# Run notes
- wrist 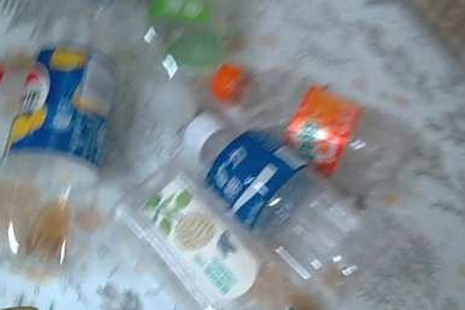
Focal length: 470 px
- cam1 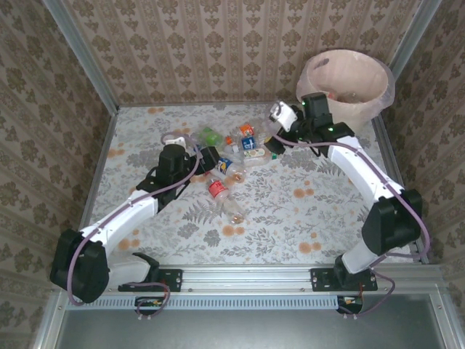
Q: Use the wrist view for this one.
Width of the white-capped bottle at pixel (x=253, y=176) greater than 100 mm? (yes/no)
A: no
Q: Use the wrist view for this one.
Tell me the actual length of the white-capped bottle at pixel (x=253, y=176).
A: 167 mm
